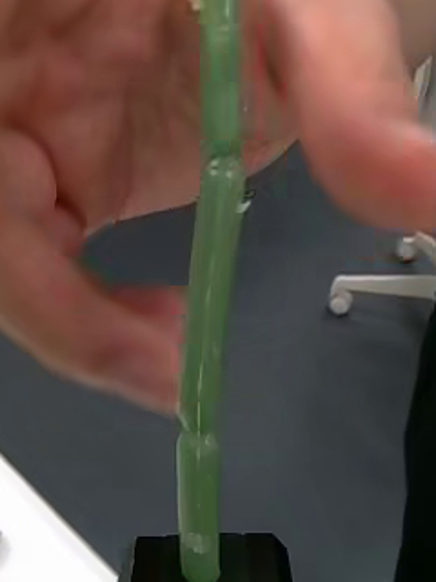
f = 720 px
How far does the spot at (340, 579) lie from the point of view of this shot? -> The estimated depth of the spot at (340, 579) from the camera is 130 centimetres.
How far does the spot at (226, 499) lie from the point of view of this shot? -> The estimated depth of the spot at (226, 499) from the camera is 141 centimetres.
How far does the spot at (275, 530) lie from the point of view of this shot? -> The estimated depth of the spot at (275, 530) from the camera is 137 centimetres.
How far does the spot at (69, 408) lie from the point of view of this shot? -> The estimated depth of the spot at (69, 408) from the camera is 155 centimetres.
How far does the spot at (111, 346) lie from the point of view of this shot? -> The estimated depth of the spot at (111, 346) from the camera is 16 centimetres.
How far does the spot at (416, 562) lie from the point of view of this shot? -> The estimated depth of the spot at (416, 562) from the camera is 61 centimetres.
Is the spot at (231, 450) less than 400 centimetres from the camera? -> yes
